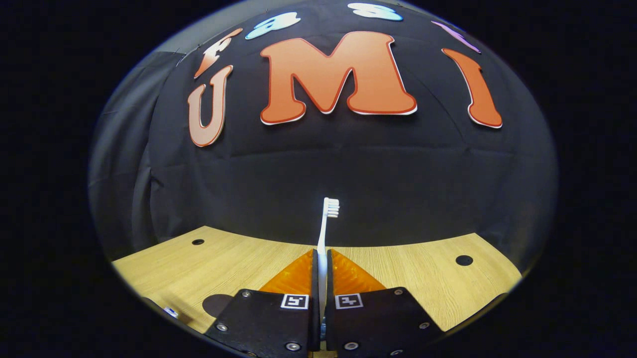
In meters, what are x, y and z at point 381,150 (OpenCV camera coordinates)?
(0.129, -0.077, 0.305)

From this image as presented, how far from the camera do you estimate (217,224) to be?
54.0 cm

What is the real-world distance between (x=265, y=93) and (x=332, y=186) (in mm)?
301

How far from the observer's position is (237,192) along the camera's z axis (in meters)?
0.437

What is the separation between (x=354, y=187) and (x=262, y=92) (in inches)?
13.48

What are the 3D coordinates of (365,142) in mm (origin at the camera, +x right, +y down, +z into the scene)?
(94, -94, 307)

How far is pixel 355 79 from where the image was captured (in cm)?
25.7

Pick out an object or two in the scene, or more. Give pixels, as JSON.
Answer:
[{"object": "coaster", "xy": [217, 303]}, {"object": "toothbrush", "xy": [322, 239]}]

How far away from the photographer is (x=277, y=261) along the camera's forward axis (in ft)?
1.197

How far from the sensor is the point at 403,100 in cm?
25.1

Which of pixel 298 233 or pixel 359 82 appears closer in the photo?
pixel 359 82

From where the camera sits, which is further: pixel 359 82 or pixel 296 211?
pixel 296 211

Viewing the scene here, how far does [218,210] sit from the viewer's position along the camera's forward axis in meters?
0.498

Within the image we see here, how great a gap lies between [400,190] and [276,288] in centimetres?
33.0

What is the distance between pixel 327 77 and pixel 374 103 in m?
0.119

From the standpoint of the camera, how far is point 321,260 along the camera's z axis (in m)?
0.118

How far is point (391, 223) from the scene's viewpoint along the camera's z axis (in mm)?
360

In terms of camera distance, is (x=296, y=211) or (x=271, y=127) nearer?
(x=271, y=127)
